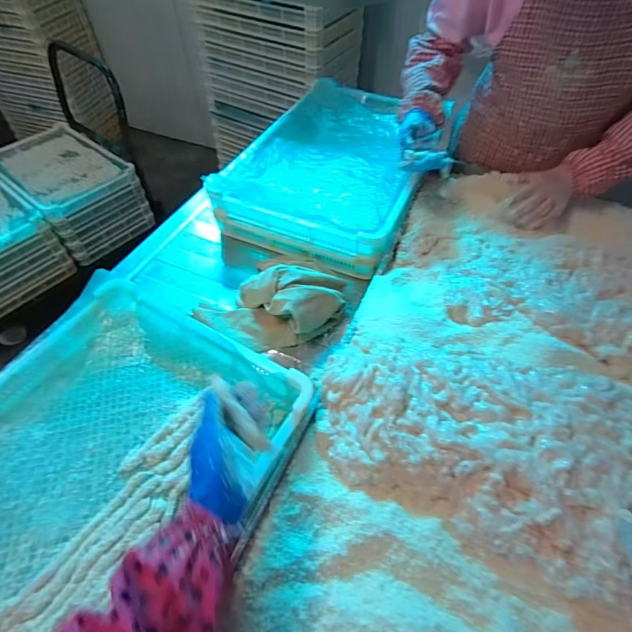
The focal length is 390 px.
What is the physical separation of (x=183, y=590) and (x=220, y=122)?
6.776 feet

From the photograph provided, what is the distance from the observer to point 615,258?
0.64 meters

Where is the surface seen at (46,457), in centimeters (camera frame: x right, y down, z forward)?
(-35.4, 18.7, 51.9)

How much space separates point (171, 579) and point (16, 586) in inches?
10.84

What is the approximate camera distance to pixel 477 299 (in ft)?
2.04

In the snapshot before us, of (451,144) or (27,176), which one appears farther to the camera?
(27,176)

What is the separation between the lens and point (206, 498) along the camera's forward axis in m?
0.33

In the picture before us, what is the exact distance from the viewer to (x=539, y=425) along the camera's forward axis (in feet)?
1.53

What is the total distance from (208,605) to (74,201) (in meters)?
1.72

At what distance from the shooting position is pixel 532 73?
0.74 metres

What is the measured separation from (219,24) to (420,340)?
169.1cm

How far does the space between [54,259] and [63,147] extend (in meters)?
0.63

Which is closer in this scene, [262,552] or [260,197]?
[262,552]

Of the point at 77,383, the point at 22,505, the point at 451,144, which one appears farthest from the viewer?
the point at 451,144

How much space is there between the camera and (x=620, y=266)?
2.060 feet

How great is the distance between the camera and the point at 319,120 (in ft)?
3.44

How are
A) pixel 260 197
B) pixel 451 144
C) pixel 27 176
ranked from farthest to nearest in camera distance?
pixel 27 176
pixel 451 144
pixel 260 197

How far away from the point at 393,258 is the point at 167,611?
0.63 metres

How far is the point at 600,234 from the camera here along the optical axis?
2.643 ft

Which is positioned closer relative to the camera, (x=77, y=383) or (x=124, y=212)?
(x=77, y=383)

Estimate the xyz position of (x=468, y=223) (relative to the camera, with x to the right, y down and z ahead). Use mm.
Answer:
(320, -194, 794)

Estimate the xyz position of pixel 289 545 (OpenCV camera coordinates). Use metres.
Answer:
(-0.031, 0.266, 0.451)

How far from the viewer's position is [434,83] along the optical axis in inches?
31.23
